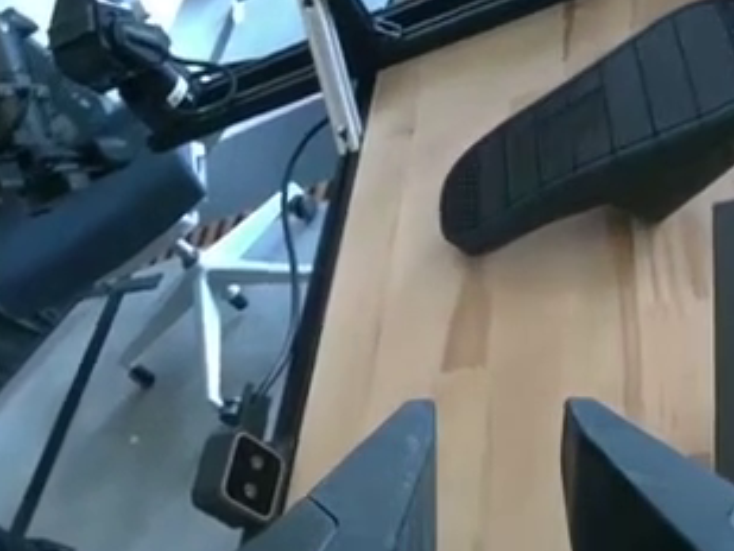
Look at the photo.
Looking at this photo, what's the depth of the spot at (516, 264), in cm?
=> 50.1 cm.
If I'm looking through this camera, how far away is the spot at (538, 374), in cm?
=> 44.1 cm.
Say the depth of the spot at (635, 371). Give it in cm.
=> 40.8 cm.
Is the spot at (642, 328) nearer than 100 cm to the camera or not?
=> Yep.
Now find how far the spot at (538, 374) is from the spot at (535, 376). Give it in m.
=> 0.002 m.
